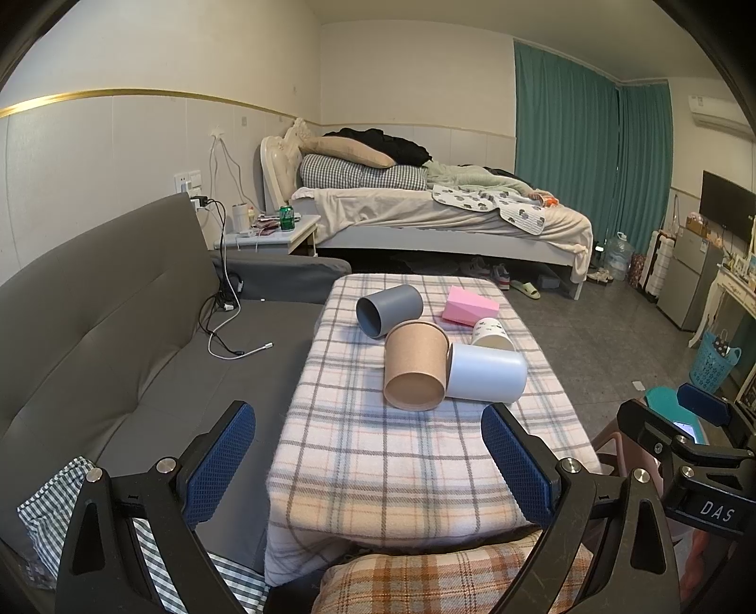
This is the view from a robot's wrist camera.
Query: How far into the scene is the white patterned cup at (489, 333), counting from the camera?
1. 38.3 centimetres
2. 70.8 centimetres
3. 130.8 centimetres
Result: 1. 38.3 centimetres
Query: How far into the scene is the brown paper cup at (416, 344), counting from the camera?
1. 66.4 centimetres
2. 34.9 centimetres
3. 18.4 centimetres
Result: 2. 34.9 centimetres
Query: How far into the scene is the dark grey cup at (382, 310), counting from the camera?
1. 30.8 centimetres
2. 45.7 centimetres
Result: 2. 45.7 centimetres
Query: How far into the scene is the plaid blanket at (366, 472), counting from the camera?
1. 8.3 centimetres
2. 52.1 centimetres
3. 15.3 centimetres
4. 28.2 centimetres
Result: 4. 28.2 centimetres
